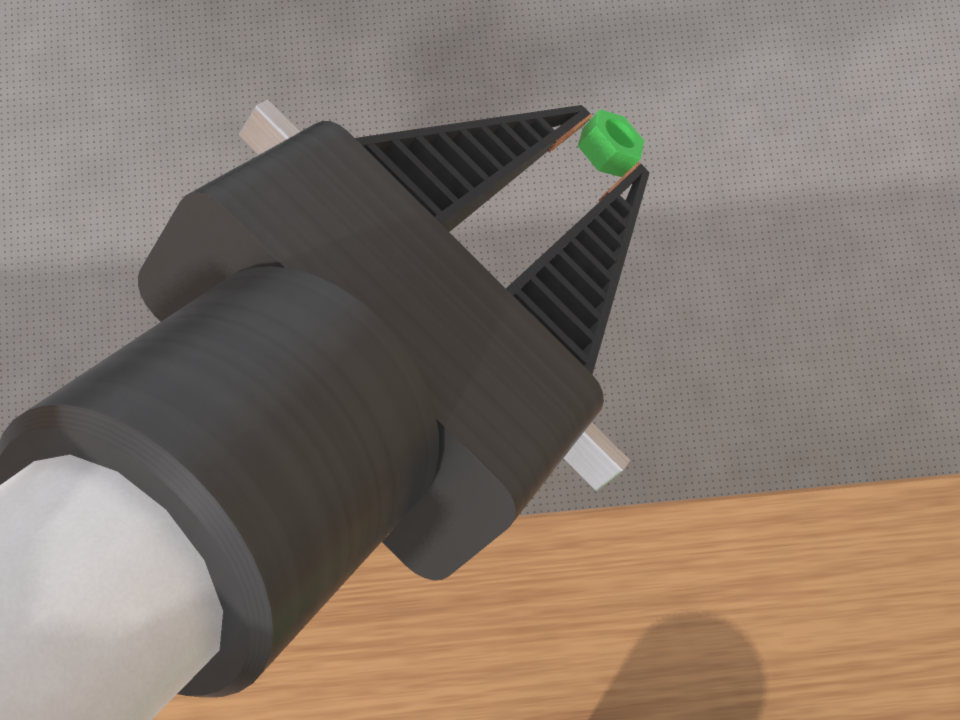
Query: If I drew a straight line from the spot at pixel (x=497, y=487) to the nut @ (x=611, y=143), how long would it be?
A. 3.6 cm B. 17.2 cm C. 37.5 cm D. 7.9 cm
Result: B.
Query: I want to know how far the nut @ (x=611, y=143) is from the camera.
A. 79.9 cm B. 39.3 cm
Result: B.
Query: Which is nearer to the camera, would you say: the spot at pixel (x=399, y=247) or the spot at pixel (x=103, y=386)?
A. the spot at pixel (x=399, y=247) B. the spot at pixel (x=103, y=386)
Result: B.
Query: Find the distance between the spot at pixel (x=95, y=407) and the camera.
A. 20.8 cm B. 14.2 cm C. 9.8 cm
Result: A.
Query: Looking at this photo, what's the depth of the spot at pixel (x=275, y=576)?
A. 5.1 cm B. 10.3 cm C. 42.7 cm D. 21.0 cm
Result: D.
Query: What's the range from the camera to the spot at pixel (x=600, y=398)?
A. 29.5 cm B. 66.1 cm C. 44.2 cm
Result: A.
Query: How much farther into the scene does the spot at pixel (x=905, y=265) lie than the spot at pixel (x=497, y=487)?
A. 83.7 cm B. 54.3 cm C. 129.1 cm
Result: C.
